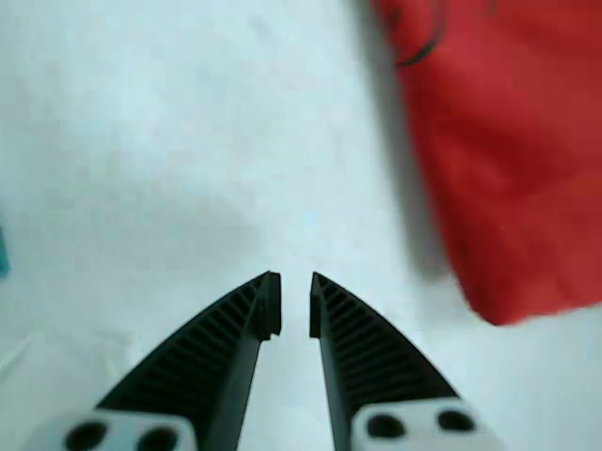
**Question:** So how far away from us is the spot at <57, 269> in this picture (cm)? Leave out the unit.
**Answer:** 17.0

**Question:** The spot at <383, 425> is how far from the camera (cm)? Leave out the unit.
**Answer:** 7.7

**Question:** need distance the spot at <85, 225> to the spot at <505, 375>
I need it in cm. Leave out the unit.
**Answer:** 20.8

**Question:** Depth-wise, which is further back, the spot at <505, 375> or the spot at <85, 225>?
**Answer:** spot at <505, 375>

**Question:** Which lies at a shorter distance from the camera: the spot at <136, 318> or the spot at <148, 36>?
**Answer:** spot at <148, 36>

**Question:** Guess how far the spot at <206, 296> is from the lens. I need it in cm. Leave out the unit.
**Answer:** 18.3

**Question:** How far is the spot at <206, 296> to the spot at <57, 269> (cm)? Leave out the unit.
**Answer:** 5.9

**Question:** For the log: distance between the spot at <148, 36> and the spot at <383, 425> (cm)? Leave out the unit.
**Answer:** 14.5

